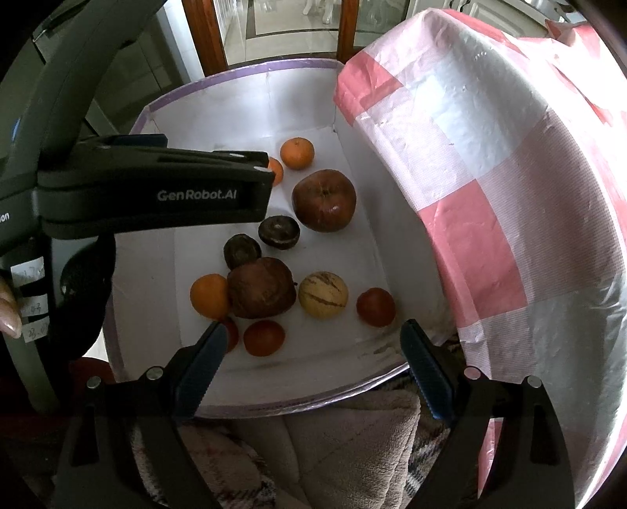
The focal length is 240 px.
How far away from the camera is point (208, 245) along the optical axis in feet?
0.863

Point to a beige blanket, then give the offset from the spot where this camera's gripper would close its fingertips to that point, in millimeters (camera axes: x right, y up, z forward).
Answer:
(337,450), offset (16, -105, 7)

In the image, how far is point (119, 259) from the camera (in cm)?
16.3

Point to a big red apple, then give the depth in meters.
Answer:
(324,201), 0.224 meters

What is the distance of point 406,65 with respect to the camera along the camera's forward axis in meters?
0.087

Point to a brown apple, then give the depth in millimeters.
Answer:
(260,288), 202 millimeters

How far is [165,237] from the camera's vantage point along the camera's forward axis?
24.9cm

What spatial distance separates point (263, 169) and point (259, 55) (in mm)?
1655

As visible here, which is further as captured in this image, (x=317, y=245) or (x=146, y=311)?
(x=317, y=245)

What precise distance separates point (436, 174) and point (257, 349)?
7.84 inches

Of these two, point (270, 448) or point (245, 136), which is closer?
point (270, 448)

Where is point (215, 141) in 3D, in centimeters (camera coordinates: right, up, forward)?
(-14.0, 16.8, 29.1)

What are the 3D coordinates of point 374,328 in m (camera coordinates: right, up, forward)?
(0.060, -0.069, 0.231)

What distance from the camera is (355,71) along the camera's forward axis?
106 millimetres

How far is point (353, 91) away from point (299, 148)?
0.551ft

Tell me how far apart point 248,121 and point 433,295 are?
301 mm

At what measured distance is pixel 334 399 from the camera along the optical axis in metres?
0.115

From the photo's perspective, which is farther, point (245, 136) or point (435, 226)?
point (245, 136)

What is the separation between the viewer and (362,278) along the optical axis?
0.250 meters

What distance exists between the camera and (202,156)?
0.086 metres
